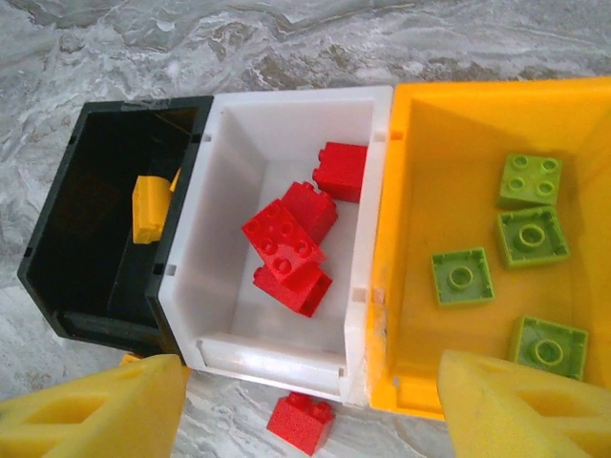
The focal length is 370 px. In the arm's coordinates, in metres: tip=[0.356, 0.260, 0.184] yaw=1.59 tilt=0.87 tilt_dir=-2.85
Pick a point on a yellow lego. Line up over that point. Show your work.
Yellow lego: at (148, 208)
Spot straight below the gripper: (375, 374)
Offset right in the image ≈ -0.174 m
Offset up in the image ≈ 0.128 m
Image right, in the arm's axes = (cos(yaw), sin(yaw)) = (cos(1.59), sin(1.59)) = (-0.019, 1.000)
Image up, in the arm's axes = (-sin(yaw), cos(yaw)) = (-1.000, -0.019)
Move = offset right · image right + offset up · image up = -0.174 · (-0.019, 1.000) + 0.128 · (-1.000, -0.019) = (-0.125, -0.176) m
Target = tip + move = (0.356, 0.260) + (-0.125, -0.176) = (0.231, 0.084) m
Length of the move = √((-0.125)² + (-0.176)²) = 0.216 m
Already lined up (within 0.02 m)? 0.216 ≥ 0.02, so no
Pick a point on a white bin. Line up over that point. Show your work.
White bin: at (286, 124)
Spot straight below the gripper: (375, 374)
Offset right in the image ≈ -0.047 m
Offset up in the image ≈ 0.163 m
Image right, in the arm's axes = (cos(yaw), sin(yaw)) = (cos(1.59), sin(1.59)) = (-0.019, 1.000)
Image up, in the arm's axes = (-sin(yaw), cos(yaw)) = (-1.000, -0.019)
Move = offset right · image right + offset up · image up = -0.047 · (-0.019, 1.000) + 0.163 · (-1.000, -0.019) = (-0.162, -0.050) m
Target = tip + move = (0.356, 0.260) + (-0.162, -0.050) = (0.194, 0.210) m
Length of the move = √((-0.162)² + (-0.050)²) = 0.170 m
Already lined up (within 0.02 m)? 0.170 ≥ 0.02, so no
